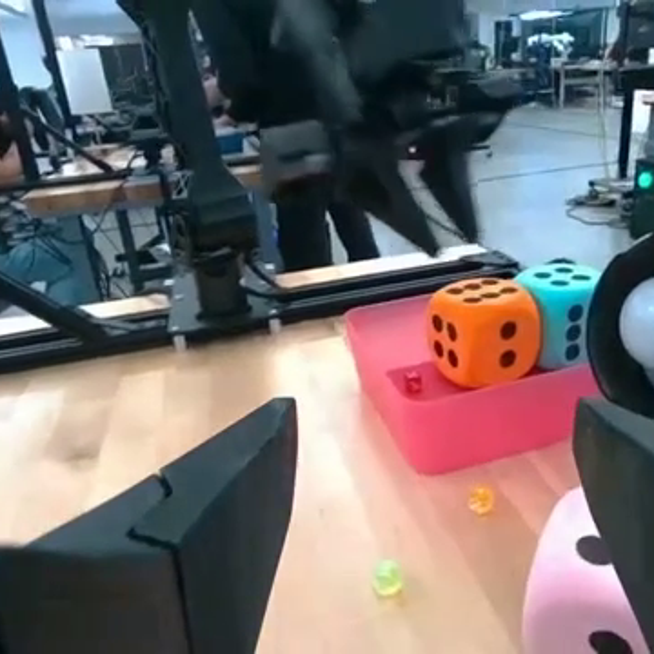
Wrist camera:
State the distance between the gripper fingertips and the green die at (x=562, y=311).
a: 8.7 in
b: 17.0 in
b
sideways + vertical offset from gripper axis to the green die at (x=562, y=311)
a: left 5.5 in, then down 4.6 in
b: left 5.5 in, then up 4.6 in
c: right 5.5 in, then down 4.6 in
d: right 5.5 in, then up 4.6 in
c
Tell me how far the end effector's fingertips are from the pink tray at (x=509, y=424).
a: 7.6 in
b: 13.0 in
b
